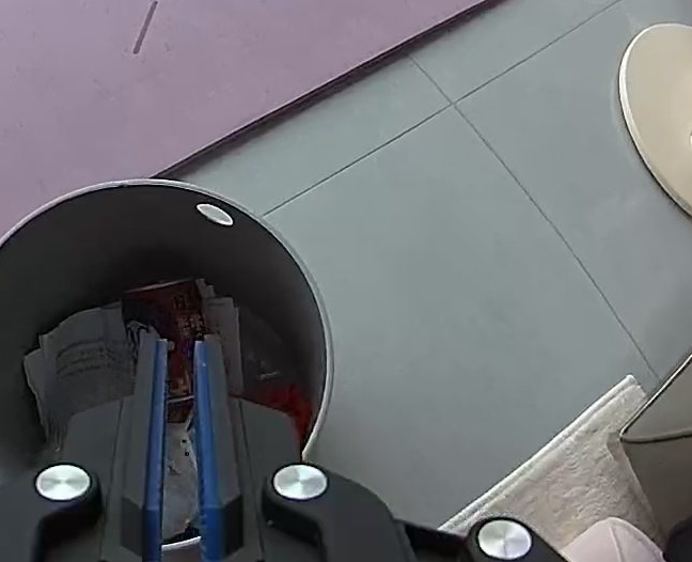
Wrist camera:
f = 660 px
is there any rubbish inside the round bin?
yes, there's some paper and other rubbish in it.
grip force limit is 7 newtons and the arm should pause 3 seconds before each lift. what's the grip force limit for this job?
the grip force limit is 7 newtons.
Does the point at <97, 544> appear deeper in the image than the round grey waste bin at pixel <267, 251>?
nope
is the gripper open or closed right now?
it's slightly open, with a narrow gap between the fingers.
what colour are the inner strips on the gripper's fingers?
blue
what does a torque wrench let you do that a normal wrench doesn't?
it lets you tighten a bolt to a specific torque.
